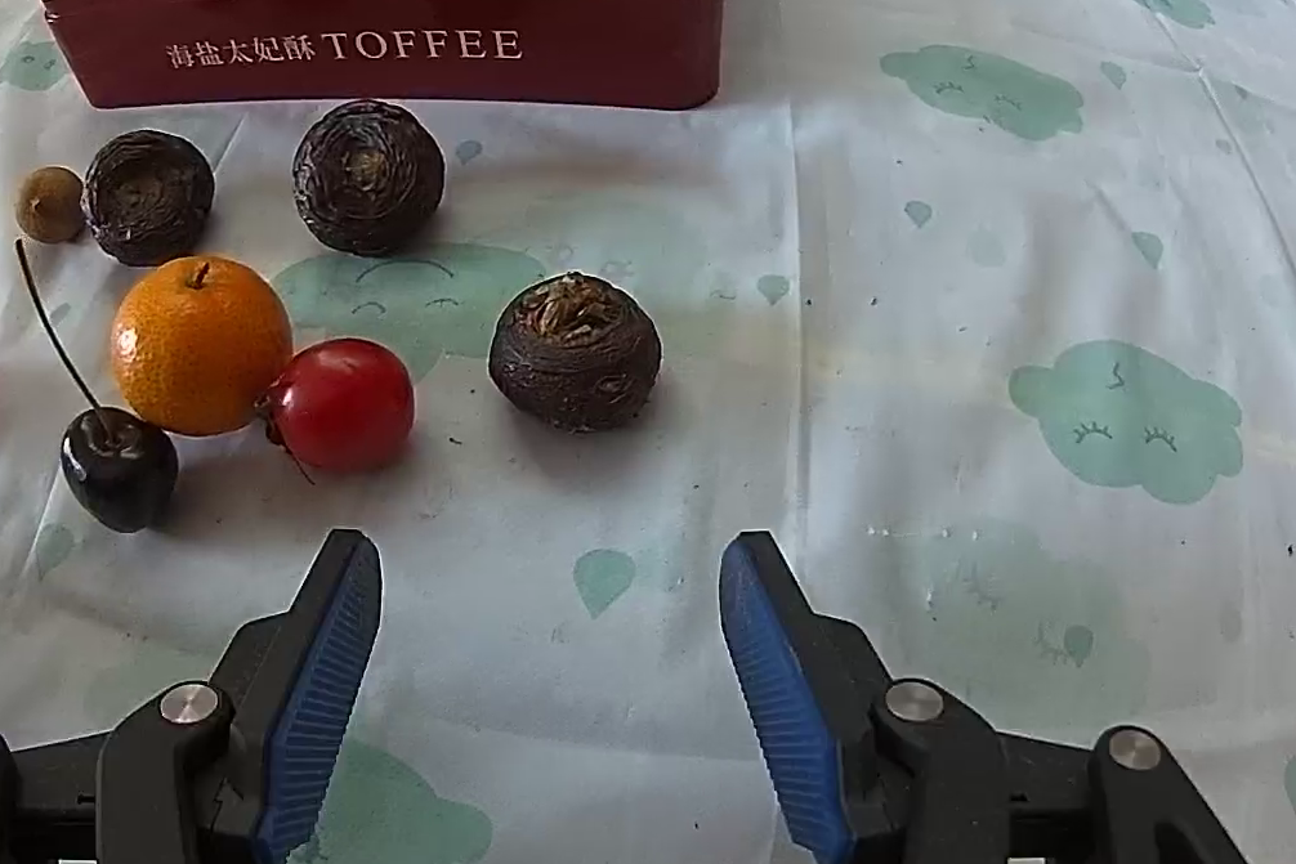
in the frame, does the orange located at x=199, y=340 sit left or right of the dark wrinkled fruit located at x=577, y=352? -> Left
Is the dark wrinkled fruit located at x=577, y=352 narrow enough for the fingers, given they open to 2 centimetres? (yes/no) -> No
